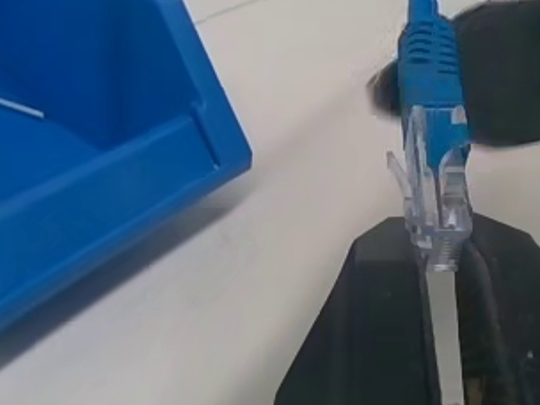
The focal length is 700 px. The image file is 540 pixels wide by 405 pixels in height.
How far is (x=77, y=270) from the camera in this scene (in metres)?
0.203

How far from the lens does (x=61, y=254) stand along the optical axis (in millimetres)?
201

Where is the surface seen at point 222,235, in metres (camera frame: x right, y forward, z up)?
(-0.016, 0.263, -0.012)

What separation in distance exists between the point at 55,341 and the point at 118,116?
0.289 feet

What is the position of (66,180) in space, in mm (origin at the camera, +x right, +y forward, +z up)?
(-55, 203, 6)

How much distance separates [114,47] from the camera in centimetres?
25.3

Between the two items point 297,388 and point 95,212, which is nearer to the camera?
point 297,388

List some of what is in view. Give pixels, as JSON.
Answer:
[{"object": "thin flexible cable", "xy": [427, 15]}]

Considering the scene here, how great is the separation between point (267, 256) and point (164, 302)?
0.135ft

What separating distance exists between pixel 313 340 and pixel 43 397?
15.7 cm

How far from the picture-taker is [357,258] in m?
0.079

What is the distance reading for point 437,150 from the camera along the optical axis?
0.091 m

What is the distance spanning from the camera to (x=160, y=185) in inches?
8.87

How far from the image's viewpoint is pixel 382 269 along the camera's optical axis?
0.077 meters

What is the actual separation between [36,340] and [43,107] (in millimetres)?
110

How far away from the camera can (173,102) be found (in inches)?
9.72
